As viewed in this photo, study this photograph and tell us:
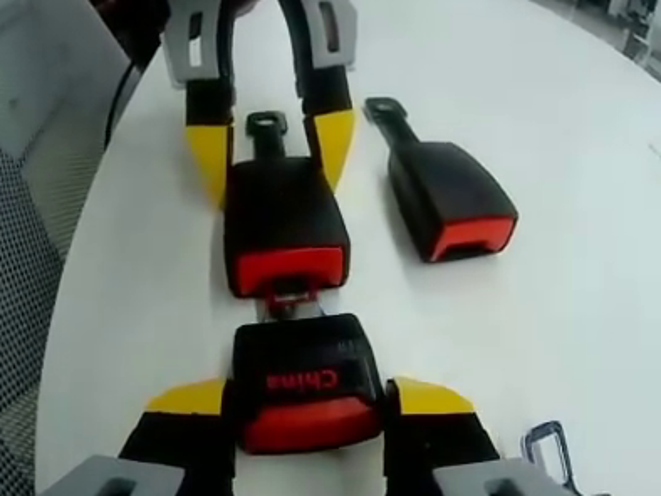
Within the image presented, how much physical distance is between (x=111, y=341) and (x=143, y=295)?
0.090ft

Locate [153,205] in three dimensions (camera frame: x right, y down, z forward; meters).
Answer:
(-0.103, -0.025, 0.188)

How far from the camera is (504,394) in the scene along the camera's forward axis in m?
0.14

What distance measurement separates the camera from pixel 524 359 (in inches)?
5.77

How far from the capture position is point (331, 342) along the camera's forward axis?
0.12 meters

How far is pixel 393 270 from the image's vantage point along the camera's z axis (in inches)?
6.79

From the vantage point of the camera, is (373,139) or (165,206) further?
(373,139)

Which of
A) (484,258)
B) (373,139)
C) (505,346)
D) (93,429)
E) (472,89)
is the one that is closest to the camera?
(93,429)

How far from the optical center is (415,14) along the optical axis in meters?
0.45

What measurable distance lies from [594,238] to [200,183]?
26.7 centimetres

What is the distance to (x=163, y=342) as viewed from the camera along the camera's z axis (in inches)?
5.40

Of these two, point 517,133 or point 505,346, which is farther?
point 517,133

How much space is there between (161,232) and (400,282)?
0.416ft

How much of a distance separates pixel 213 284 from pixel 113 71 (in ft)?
0.85

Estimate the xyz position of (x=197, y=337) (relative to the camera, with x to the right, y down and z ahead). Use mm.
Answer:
(-56, 39, 141)

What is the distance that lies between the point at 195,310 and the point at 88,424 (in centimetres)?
7.2

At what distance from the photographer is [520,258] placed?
185 millimetres

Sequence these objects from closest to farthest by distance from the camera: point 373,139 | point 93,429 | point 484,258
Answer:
point 93,429 < point 484,258 < point 373,139

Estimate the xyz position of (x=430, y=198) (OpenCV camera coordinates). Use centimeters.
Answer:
(4.7, -2.3, 16.1)

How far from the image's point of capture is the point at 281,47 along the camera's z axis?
339 millimetres

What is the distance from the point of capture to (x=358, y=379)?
0.11 meters

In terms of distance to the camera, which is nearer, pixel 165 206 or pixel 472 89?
pixel 165 206

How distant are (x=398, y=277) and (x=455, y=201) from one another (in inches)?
1.78
